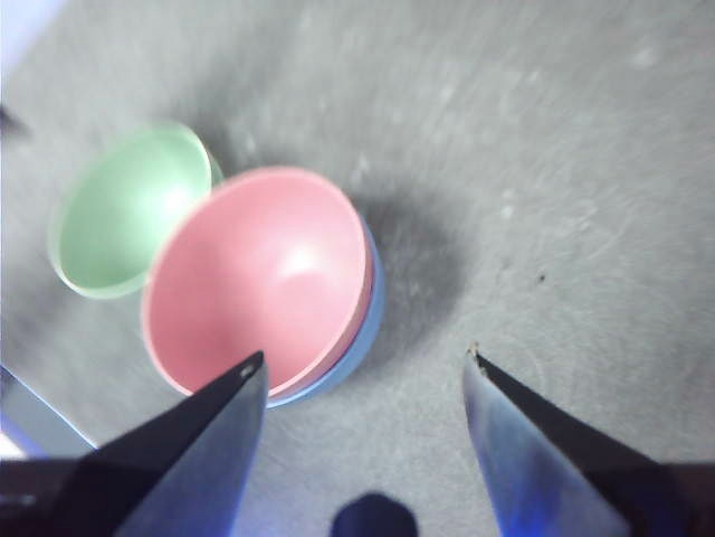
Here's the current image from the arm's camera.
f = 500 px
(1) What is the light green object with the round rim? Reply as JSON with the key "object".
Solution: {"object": "bowl"}
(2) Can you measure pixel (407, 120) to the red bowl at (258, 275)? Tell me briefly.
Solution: 177 mm or so.
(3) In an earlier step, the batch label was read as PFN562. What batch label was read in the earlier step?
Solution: The batch label was PFN562.
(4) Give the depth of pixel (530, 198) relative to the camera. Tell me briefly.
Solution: Depth: 356 mm.
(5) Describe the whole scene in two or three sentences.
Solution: Some plain, round-rimmed bowls sit on a grey, slightly marked surface: a pink one nested in a blue one, with a light green one beside them. The tips of a gripper's two fingers reach in from the bottom of the view. The right side of the surface is mostly empty.
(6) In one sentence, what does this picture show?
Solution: It shows a gripper over a grey surface that holds a few colourful bowls.
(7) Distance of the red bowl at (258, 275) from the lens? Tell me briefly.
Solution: 385 mm, roughly.
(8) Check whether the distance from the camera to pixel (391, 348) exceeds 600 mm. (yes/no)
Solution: no
